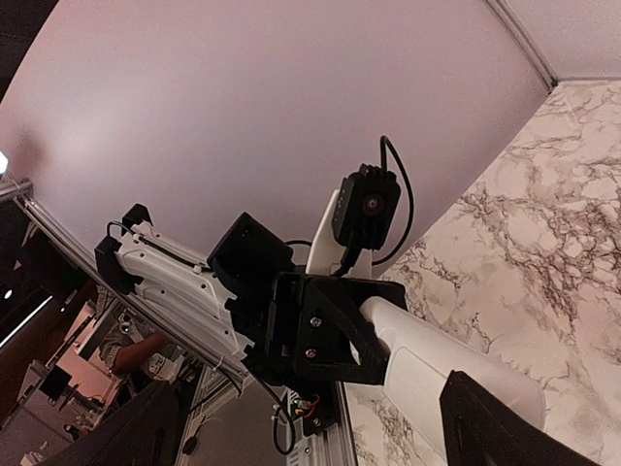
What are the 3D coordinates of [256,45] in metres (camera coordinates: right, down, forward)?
(-0.087, -0.344, 0.553)

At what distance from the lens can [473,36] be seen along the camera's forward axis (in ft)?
1.818

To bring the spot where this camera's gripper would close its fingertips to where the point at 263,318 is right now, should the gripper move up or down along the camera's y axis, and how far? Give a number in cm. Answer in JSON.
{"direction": "down", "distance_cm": 3.9}

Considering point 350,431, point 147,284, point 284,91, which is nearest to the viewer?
point 350,431

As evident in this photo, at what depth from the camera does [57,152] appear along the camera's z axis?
1.941ft

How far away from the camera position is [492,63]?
573 millimetres

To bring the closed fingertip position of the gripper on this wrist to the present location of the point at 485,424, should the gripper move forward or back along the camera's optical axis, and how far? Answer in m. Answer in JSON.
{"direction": "back", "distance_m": 0.027}

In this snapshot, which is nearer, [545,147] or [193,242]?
[545,147]

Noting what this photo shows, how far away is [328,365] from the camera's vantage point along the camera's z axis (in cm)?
18.7

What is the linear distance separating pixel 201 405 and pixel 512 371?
0.965 metres

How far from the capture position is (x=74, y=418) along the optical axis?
7.679 ft

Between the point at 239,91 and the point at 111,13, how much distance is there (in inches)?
13.28

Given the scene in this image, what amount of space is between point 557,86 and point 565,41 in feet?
0.334

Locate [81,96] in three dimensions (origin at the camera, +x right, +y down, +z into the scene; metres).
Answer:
(-0.467, -0.282, 0.557)

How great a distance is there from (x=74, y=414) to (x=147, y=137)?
319.0 cm

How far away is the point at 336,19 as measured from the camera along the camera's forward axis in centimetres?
54.2

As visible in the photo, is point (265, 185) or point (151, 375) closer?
point (265, 185)

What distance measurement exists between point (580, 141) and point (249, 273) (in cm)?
51.5

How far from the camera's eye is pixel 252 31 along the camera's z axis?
0.543 meters

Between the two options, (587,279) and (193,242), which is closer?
(587,279)

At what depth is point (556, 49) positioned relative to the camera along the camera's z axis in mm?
479

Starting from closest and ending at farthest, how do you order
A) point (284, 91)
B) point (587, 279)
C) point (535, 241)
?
point (587, 279)
point (535, 241)
point (284, 91)

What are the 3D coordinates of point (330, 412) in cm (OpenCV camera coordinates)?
(4.0, 26.6, 44.2)

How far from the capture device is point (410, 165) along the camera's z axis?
2.092ft

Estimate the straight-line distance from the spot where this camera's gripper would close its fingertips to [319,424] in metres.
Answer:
0.415

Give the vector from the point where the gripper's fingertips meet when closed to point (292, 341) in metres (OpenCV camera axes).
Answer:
(-0.010, 0.026, 0.132)

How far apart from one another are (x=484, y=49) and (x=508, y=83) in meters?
0.092
